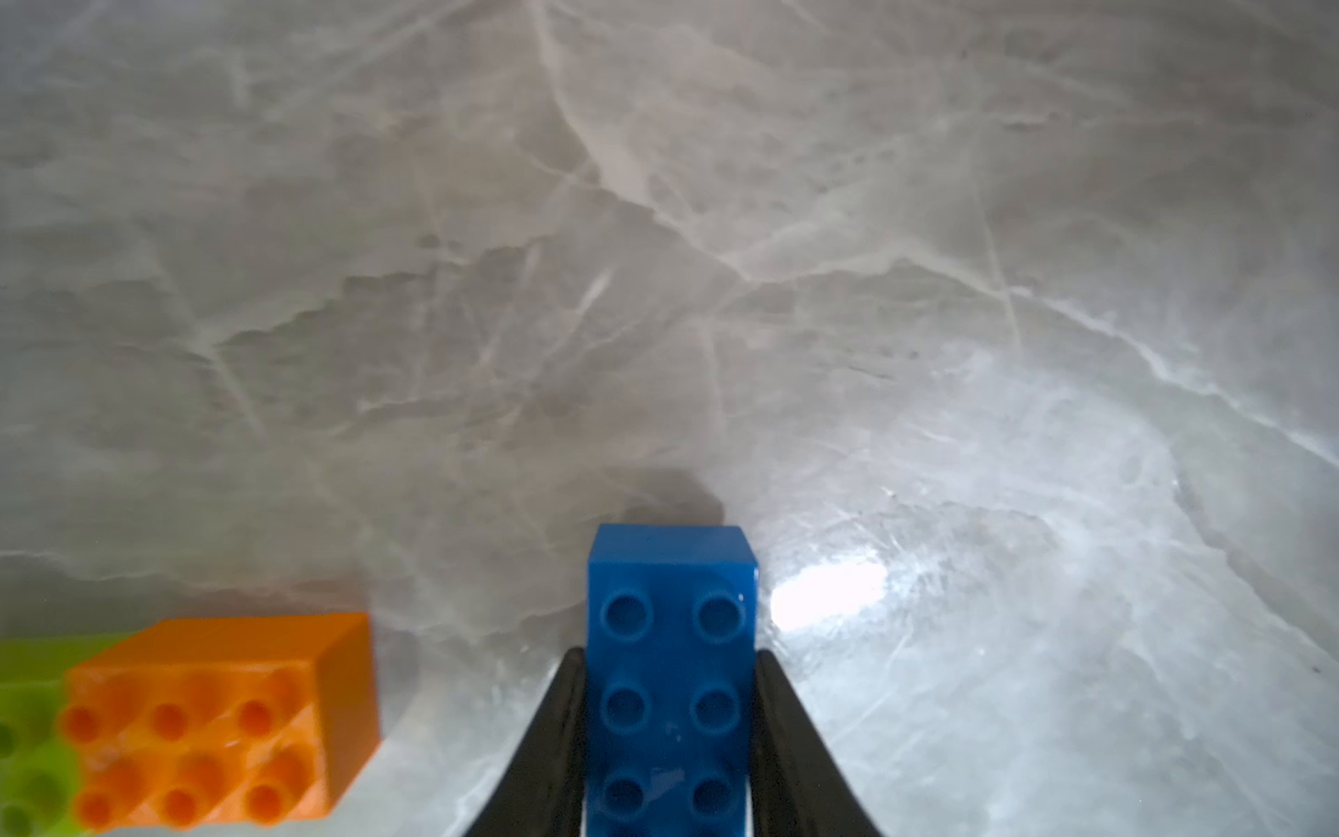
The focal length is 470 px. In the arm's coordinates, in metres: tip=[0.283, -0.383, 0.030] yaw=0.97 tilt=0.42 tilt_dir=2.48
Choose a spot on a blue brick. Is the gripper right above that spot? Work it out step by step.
Blue brick: at (670, 688)
Going straight down, the gripper lands at: (667, 678)
Gap right in the image: about 0.000 m
Gap up in the image: about 0.005 m, after correcting for the viewing angle (in raw pixels, the point is below the landing spot)
Image right, in the arm's axes = (cos(yaw), sin(yaw)) = (cos(0.97), sin(0.97)) = (0.565, 0.825)
Image up, in the arm's axes = (-sin(yaw), cos(yaw)) = (-0.825, 0.565)
Move = gap right * image right + gap up * image up = 0.000 * (0.565, 0.825) + 0.005 * (-0.825, 0.565) = (-0.004, 0.003) m
Target = tip + move = (0.283, -0.383) + (-0.004, 0.003) = (0.279, -0.380) m
Length of the move = sqrt((-0.004)^2 + 0.003^2) = 0.005 m
Lined up (within 0.02 m)? 0.005 < 0.02, so yes
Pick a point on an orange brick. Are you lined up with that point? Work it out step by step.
Orange brick: at (216, 718)
Going straight down, the gripper lands at: (667, 678)
Gap right in the image: about -0.088 m
Gap up in the image: about -0.004 m
Image right, in the arm's axes = (cos(yaw), sin(yaw)) = (cos(0.97), sin(0.97)) = (0.565, 0.825)
Image up, in the arm's axes = (-sin(yaw), cos(yaw)) = (-0.825, 0.565)
Move = gap right * image right + gap up * image up = -0.088 * (0.565, 0.825) + (-0.004) * (-0.825, 0.565) = (-0.046, -0.075) m
Target = tip + move = (0.283, -0.383) + (-0.046, -0.075) = (0.237, -0.458) m
Length of the move = sqrt((-0.046)^2 + (-0.075)^2) = 0.088 m
Lined up (within 0.02 m)? 0.088 >= 0.02, so no
